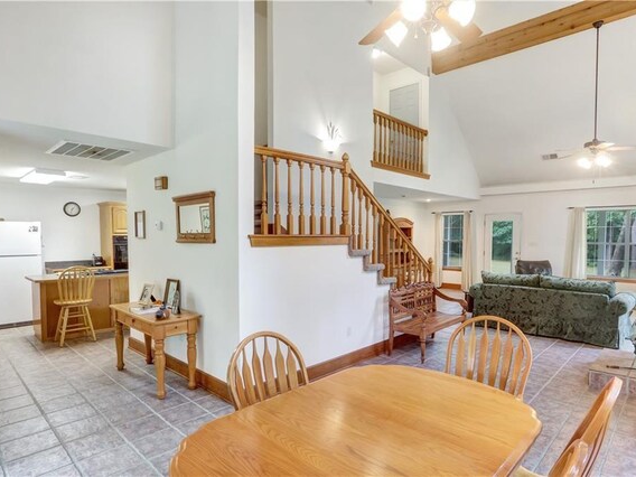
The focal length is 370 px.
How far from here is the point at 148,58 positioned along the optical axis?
3.85m

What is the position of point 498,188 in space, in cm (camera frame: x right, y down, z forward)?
(451, -124, 915)

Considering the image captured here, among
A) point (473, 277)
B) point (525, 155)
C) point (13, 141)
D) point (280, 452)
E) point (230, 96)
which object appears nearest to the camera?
point (280, 452)

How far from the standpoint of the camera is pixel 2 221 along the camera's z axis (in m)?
6.31

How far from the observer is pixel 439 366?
4136mm

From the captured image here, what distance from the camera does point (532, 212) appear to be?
343 inches

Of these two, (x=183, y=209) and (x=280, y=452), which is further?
(x=183, y=209)

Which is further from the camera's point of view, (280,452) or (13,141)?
(13,141)

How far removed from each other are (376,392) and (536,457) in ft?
5.17

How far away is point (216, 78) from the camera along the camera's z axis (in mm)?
3387

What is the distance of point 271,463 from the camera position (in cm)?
117

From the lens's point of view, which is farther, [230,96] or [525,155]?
[525,155]

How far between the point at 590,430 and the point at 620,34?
688cm

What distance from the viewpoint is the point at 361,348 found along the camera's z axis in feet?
13.9

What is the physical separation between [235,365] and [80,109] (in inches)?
118

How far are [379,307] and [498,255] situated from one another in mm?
6223

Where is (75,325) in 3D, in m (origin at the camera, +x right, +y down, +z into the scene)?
(-3.44, 1.24, 5.47)

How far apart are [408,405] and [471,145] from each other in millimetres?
8016

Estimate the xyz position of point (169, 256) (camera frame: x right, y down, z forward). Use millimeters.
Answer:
(-1578, 198, 4065)

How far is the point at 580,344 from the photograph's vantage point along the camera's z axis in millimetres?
4897

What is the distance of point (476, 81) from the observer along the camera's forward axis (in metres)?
7.07

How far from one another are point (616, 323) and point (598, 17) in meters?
4.19

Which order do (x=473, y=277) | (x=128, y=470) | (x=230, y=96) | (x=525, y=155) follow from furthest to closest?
(x=473, y=277) > (x=525, y=155) > (x=230, y=96) > (x=128, y=470)
